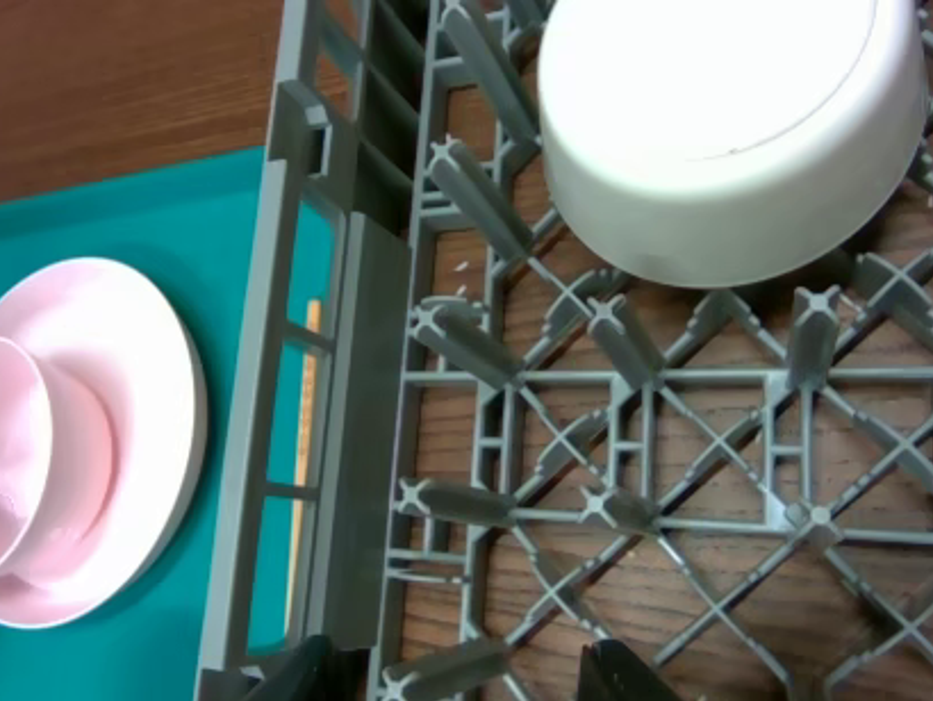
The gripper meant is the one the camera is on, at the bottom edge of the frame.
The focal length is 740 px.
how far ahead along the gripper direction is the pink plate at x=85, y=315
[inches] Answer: About 12.0 in.
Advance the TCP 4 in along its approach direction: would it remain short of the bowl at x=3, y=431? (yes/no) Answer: Yes.
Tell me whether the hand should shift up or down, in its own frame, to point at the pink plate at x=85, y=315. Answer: Down.
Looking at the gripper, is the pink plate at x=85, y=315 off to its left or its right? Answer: Left.
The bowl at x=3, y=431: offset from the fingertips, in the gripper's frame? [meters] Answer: 0.242 m to the left; 0.101 m down; 0.272 m forward.
